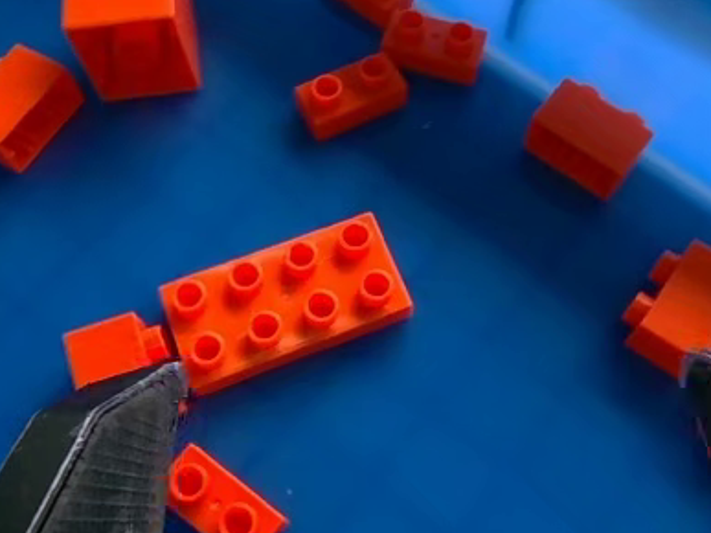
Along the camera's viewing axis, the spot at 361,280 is 19 centimetres out.
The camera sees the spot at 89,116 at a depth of 23 centimetres.
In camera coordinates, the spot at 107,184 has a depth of 21 centimetres.
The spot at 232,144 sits 22 centimetres from the camera.
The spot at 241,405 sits 19 centimetres from the camera.
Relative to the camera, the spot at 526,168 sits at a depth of 21 centimetres.
